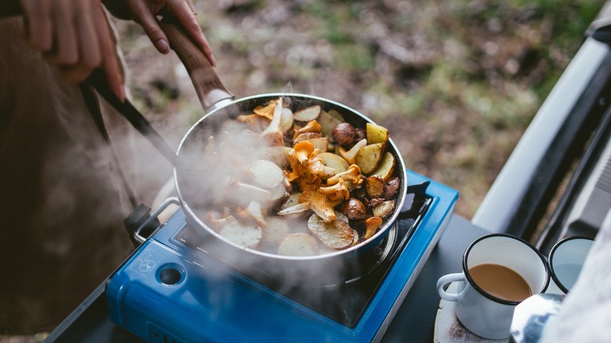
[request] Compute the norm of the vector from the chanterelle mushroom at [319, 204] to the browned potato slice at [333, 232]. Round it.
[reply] 3 centimeters.
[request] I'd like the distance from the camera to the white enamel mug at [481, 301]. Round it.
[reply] 70 centimeters.
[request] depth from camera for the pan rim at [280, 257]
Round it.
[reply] 64 centimeters.
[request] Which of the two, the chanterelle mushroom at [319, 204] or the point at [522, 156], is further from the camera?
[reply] The point at [522, 156].
